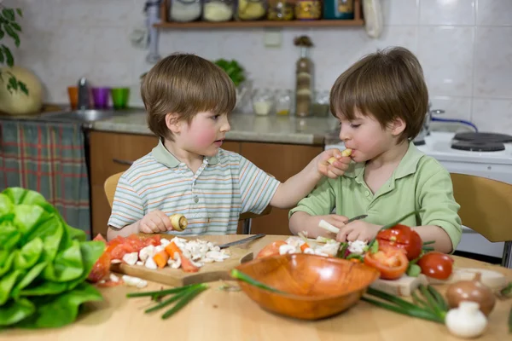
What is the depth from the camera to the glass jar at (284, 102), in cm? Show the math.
Edge pixels: (283, 90), (283, 115)
Actual size across the view: about 13.5 cm
Size in pixels = 115 - 90 = 25 px
Focal length: about 610 px
Depth = focal length * actual size / size in pixels = 610 * 13.5 / 25 = 329.4 cm
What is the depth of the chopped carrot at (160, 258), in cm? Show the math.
Edge pixels: (157, 252), (164, 267)
Actual size across the view: about 3.3 cm
Size in pixels = sqrt((164 - 157)^2 + (267 - 252)^2) = 17 px
Depth = focal length * actual size / size in pixels = 610 * 3.3 / 17 = 118.4 cm
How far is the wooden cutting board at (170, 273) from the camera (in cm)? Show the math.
Edge pixels: (114, 271), (253, 253)
Actual size across the view: about 27.1 cm
Size in pixels = sqrt((253 - 114)^2 + (271 - 253)^2) = 140 px
Depth = focal length * actual size / size in pixels = 610 * 27.1 / 140 = 118.1 cm
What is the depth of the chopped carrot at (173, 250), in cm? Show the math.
Edge pixels: (171, 241), (180, 255)
Actual size across the view: about 3.2 cm
Size in pixels = sqrt((180 - 171)^2 + (255 - 241)^2) = 17 px
Depth = focal length * actual size / size in pixels = 610 * 3.2 / 17 = 114.8 cm
